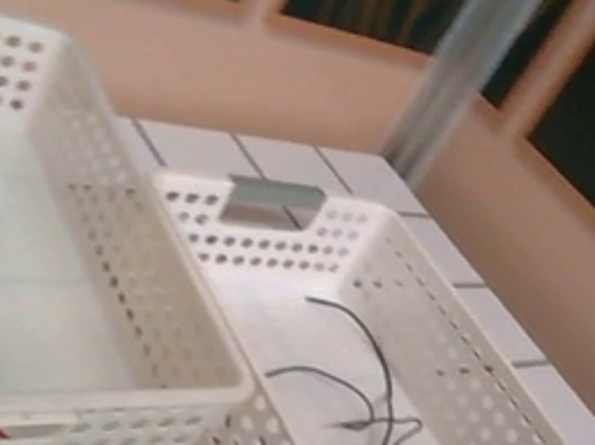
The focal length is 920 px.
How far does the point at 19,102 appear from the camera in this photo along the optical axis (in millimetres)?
670

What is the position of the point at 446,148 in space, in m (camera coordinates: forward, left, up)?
(0.981, -0.160, 0.078)

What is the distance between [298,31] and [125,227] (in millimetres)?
337

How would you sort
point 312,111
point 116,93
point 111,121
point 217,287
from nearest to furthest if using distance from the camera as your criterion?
point 111,121 < point 217,287 < point 116,93 < point 312,111

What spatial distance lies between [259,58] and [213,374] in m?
0.422

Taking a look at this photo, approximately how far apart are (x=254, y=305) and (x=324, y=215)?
8.1 cm

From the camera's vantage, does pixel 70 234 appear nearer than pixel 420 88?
Yes

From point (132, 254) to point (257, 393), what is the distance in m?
0.138

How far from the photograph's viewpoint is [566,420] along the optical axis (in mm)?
733

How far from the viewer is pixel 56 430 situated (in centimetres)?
41.2

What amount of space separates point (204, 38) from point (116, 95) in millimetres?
86

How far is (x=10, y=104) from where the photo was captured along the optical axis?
66.9 centimetres

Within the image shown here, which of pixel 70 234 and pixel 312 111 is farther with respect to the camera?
pixel 312 111

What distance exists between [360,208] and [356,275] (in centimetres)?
5.8

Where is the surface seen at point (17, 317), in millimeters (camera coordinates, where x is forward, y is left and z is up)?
(534, 157, -55)

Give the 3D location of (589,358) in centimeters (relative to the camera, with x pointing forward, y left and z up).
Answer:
(83.6, -27.7, -12.8)

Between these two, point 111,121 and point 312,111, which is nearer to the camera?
point 111,121

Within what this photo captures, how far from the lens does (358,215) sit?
67.8 cm

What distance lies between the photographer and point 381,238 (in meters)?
0.690

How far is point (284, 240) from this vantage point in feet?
2.155

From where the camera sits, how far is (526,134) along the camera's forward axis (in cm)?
90.7

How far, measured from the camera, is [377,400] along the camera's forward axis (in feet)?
2.064

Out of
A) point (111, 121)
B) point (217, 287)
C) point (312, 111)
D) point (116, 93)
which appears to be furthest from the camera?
point (312, 111)
